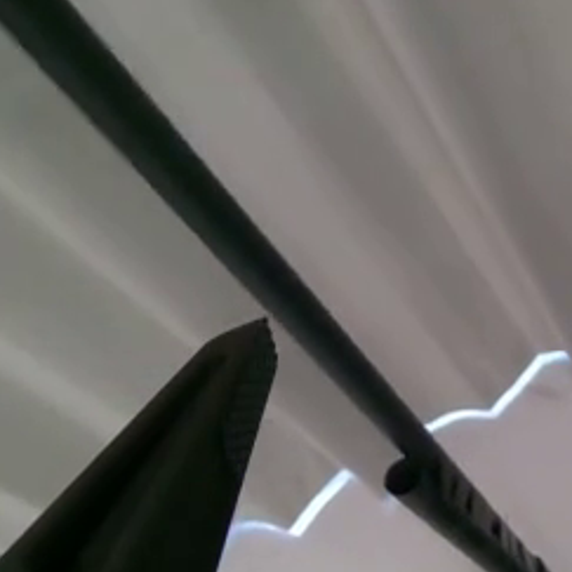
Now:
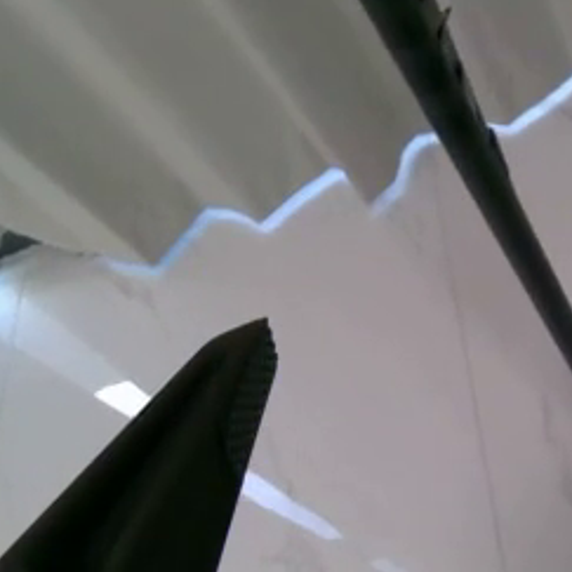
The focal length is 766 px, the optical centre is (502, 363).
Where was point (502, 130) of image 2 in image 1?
[485, 415]
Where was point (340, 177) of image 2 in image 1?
[350, 477]
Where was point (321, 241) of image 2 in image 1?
[346, 538]
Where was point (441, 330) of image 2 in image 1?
out of view
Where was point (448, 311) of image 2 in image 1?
out of view
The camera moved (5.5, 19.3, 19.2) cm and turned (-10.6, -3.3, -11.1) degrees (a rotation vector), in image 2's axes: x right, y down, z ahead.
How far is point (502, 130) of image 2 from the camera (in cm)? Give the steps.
In image 1: (485, 415)
Lens distortion: small
Without the rotation = (485, 415) rotated by (10.6, 3.3, 11.1) degrees = (533, 274)
Disparity in y = 274 − 130 = 144 px
Pixels from centre = 274 − 363 = -89 px
Depth = (focal length × move down − pixels from centre × move ahead) ÷ disparity = (766 × 19.3 − (-89) × 19.2) ÷ 144 = (14783.8 − (-1708.8)) ÷ 144 = 16492.6 ÷ 144 = 114.5 cm
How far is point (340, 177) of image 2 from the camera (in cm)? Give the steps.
In image 1: (350, 477)
Lens distortion: small
Without the rotation = (350, 477) rotated by (10.6, 3.3, 11.1) degrees = (391, 308)
Disparity in y = 308 − 177 = 131 px
Pixels from centre = 308 − 363 = -55 px
Depth = (focal length × move down − pixels from centre × move ahead) ÷ disparity = (766 × 19.3 − (-55) × 19.2) ÷ 131 = (14783.8 − (-1056)) ÷ 131 = 15839.8 ÷ 131 = 120.9 cm
